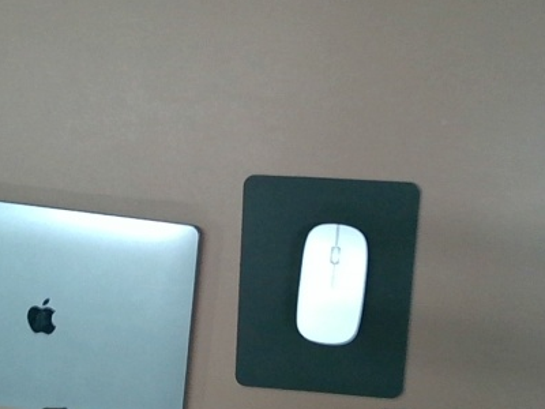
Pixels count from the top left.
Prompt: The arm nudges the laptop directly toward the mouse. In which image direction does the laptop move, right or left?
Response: right

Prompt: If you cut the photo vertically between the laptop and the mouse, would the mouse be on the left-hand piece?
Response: no

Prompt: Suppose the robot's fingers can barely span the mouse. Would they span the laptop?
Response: no

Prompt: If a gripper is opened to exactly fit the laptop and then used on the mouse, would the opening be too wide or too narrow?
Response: too wide

